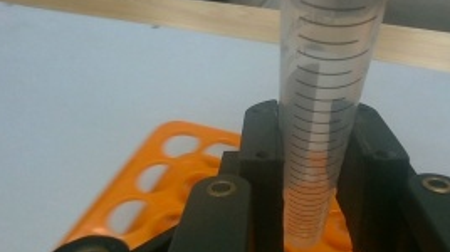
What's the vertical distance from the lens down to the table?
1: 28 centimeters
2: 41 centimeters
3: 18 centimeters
3
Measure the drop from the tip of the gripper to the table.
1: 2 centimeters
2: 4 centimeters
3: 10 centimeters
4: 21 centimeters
3
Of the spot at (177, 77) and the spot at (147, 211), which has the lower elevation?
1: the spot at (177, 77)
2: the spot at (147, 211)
1
